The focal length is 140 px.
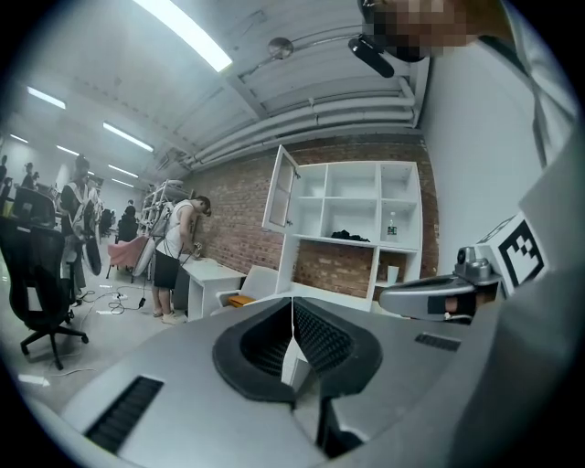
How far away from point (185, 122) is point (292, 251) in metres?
2.816

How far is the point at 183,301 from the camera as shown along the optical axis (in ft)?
4.681

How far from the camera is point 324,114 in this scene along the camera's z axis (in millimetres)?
1204

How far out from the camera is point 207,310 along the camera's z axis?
1.099 meters

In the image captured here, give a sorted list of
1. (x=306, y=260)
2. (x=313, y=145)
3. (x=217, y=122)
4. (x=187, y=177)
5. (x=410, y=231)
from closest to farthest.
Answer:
(x=410, y=231) < (x=306, y=260) < (x=313, y=145) < (x=217, y=122) < (x=187, y=177)

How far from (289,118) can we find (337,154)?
67.5 centimetres

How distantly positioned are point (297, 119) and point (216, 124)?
1.477 m

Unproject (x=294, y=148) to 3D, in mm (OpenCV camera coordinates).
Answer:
(39, -1098, 1675)

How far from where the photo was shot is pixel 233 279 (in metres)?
1.390

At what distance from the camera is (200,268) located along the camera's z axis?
53.40 inches

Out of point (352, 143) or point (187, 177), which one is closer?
point (352, 143)

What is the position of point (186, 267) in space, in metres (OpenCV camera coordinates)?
(-1.146, 0.397, 1.253)

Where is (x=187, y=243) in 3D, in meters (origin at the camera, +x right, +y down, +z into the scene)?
(-1.099, 0.135, 1.253)

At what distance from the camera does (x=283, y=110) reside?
150.2cm

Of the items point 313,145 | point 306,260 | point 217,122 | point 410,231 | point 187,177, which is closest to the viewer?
point 410,231

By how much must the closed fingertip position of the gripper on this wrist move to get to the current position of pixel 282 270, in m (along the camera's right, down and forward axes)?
(-0.084, 0.279, 1.026)

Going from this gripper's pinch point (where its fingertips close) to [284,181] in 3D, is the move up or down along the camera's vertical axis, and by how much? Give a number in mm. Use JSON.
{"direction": "up", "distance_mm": 439}

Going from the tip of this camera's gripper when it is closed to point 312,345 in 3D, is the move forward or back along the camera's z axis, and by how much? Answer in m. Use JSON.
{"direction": "back", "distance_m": 0.032}

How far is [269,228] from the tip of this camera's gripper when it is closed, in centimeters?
82.8

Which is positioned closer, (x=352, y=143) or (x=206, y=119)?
(x=352, y=143)

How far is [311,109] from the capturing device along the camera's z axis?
1.117 metres

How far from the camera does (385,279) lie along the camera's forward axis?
3.215 feet

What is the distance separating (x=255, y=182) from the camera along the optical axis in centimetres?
184.0

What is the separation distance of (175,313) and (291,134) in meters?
2.762

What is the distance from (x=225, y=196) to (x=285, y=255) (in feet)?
5.212

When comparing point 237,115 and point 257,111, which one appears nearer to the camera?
point 257,111

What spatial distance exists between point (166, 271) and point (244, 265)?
88.8 cm
